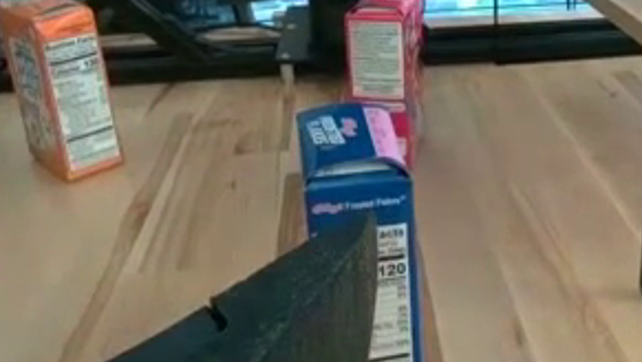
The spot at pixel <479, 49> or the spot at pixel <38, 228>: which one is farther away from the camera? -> The spot at pixel <479, 49>
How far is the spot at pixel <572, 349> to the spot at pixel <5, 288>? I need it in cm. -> 32.2 centimetres
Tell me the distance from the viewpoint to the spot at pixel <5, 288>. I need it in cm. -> 46.4 centimetres
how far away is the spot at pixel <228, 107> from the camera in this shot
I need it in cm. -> 68.5 centimetres
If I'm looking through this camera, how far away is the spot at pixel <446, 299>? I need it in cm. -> 39.8 centimetres
